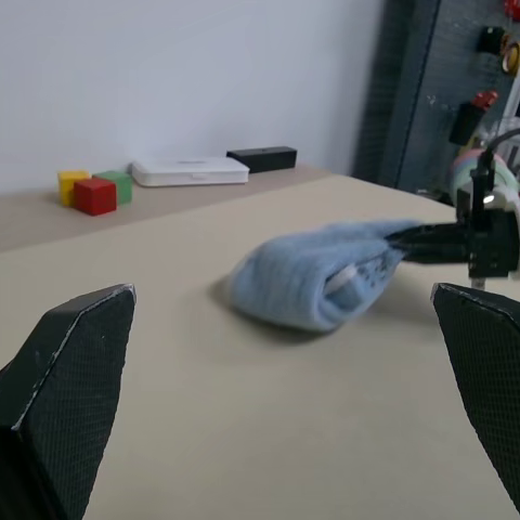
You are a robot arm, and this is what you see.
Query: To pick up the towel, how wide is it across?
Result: 3.2 in.
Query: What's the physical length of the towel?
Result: 5.5 in.
